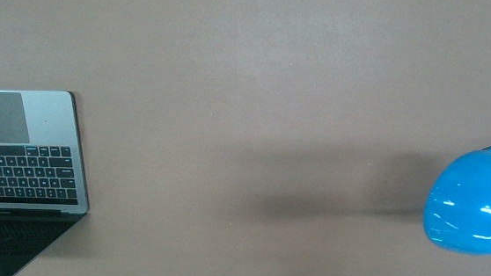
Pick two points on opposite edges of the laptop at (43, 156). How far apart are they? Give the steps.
Actual size ≈ 25.0 cm
Opposite edges: (43, 90), (43, 249)
Apparent size = 249 - 90 = 159 px
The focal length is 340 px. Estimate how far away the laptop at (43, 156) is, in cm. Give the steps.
Depth = focal length · actual size / apparent size = 340 · 25.0 / 159 = 53.5 cm
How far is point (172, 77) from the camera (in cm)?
53.6
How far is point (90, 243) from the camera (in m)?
0.615
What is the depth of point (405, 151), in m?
0.545
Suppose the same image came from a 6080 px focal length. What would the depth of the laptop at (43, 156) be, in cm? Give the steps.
Depth = focal length · actual size / apparent size = 6080 · 25.0 / 159 = 956.0 cm
